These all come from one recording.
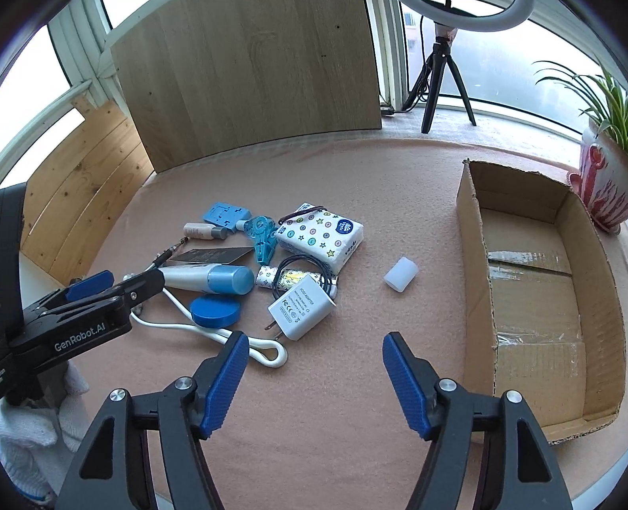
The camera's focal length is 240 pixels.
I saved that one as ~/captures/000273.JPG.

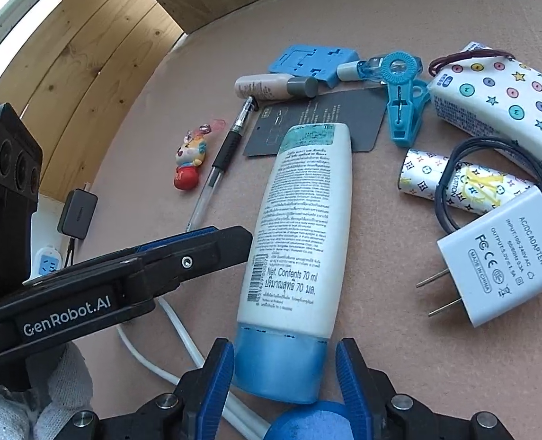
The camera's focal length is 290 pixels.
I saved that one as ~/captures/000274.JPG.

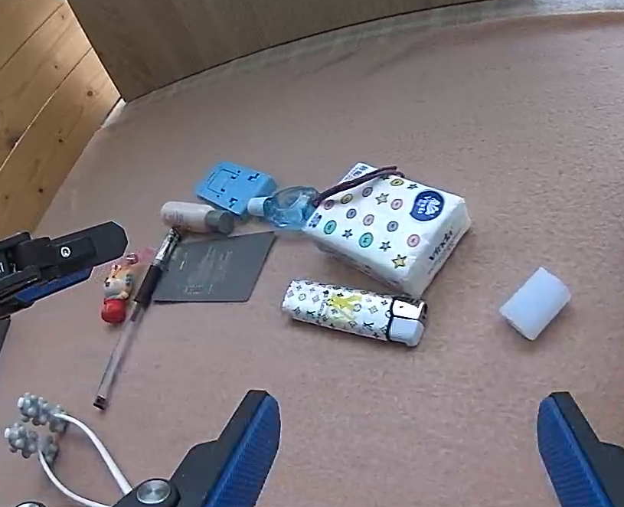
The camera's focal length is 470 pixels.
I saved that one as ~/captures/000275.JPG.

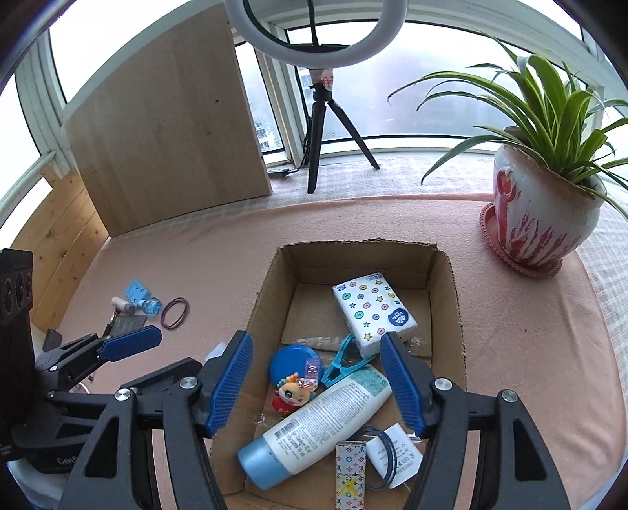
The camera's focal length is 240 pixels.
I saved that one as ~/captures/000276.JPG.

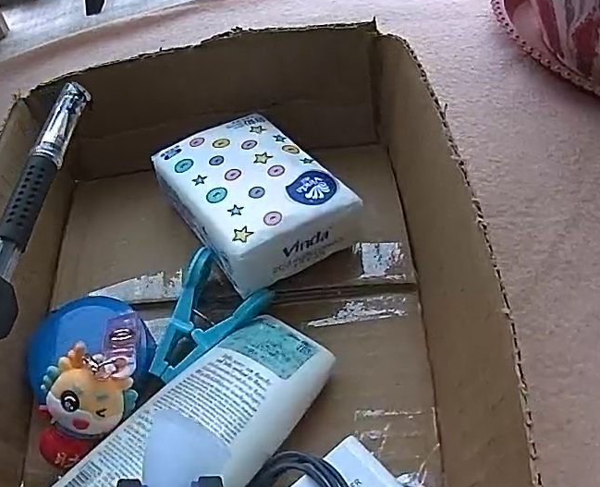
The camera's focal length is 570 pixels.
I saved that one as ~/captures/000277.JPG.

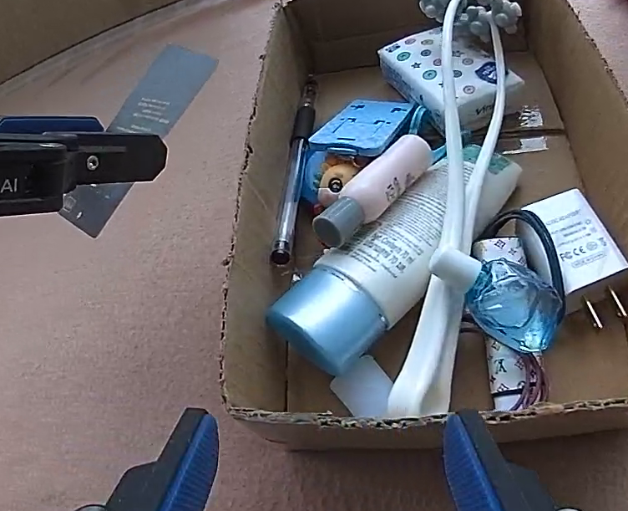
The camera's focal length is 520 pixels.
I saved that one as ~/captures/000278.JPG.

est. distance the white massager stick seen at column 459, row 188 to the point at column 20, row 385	27.5 centimetres.
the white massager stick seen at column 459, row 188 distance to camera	21.0 centimetres.
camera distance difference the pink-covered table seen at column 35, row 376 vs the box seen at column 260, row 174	3.8 centimetres.
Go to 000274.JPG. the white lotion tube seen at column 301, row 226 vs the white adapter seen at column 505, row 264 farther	The white lotion tube.
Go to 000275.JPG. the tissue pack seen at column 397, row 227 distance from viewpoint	23.0 centimetres.
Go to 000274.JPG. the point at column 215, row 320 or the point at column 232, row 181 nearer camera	The point at column 215, row 320.
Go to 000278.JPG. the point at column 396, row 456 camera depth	20.4 centimetres.
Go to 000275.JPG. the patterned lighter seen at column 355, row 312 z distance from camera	23.6 centimetres.
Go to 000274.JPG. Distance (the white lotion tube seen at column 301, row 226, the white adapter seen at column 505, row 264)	8.4 centimetres.
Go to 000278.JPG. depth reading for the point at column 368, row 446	19.0 centimetres.
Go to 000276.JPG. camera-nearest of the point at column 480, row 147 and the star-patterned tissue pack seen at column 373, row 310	The star-patterned tissue pack seen at column 373, row 310.
